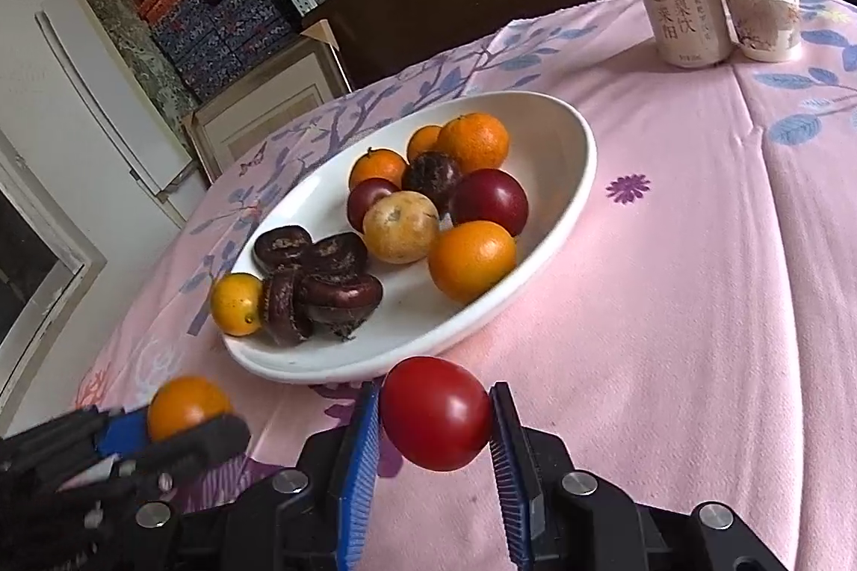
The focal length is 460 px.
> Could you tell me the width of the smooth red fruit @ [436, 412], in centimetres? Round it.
3cm
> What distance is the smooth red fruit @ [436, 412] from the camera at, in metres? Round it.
0.11m
